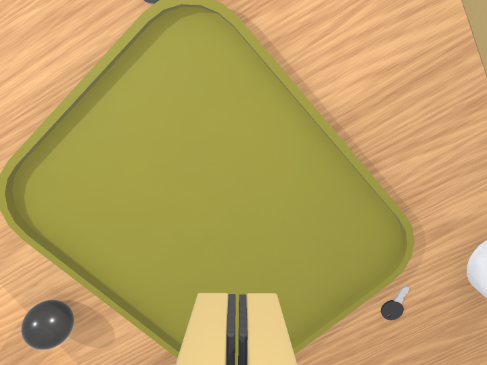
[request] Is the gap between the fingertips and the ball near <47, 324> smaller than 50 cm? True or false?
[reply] True.
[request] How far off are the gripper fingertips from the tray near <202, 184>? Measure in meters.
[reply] About 0.211 m.
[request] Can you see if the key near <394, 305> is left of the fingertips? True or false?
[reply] False.
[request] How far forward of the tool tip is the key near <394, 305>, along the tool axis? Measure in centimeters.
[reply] Close to 21.4 cm.
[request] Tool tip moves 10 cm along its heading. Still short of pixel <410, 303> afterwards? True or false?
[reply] True.
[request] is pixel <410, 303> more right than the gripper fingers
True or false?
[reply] True.
